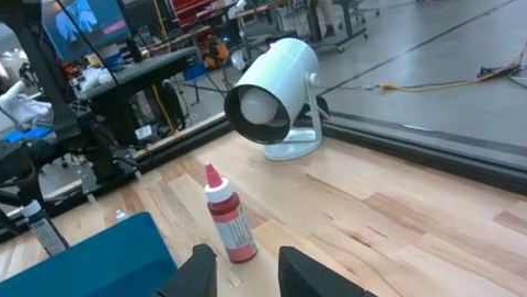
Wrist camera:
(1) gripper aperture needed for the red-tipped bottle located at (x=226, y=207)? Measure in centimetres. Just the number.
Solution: 3.3
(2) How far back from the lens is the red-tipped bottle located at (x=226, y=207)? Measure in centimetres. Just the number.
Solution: 37.0
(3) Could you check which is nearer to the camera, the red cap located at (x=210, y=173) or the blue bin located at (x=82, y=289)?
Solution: red cap
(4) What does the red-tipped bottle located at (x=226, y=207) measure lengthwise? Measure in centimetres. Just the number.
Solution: 11.8
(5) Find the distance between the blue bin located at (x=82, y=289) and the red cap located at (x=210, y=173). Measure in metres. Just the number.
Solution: 0.231
